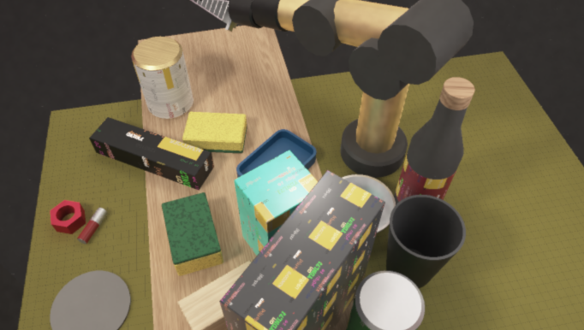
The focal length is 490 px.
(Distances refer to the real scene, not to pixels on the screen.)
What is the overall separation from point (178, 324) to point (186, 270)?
6.4cm

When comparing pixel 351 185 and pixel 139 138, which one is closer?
pixel 351 185

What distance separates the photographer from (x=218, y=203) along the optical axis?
678 millimetres

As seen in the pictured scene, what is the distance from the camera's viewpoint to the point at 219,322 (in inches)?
21.40

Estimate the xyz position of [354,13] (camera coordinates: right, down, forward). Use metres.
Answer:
(0.075, -0.181, 0.582)

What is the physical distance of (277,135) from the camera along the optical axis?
73.7 cm

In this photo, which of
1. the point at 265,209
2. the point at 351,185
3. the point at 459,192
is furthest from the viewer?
the point at 459,192

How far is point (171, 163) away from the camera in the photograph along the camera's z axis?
0.675 meters

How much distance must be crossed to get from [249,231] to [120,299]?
0.177m

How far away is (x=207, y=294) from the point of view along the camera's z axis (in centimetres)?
55.4

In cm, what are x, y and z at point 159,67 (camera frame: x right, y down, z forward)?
(-18.7, -13.8, 68.8)

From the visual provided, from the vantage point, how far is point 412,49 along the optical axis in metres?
0.507

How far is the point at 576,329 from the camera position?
0.576 m

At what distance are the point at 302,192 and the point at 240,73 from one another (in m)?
0.372

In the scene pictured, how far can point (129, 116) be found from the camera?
0.778 metres

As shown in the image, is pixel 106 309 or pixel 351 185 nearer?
pixel 351 185

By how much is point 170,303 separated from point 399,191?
315 mm
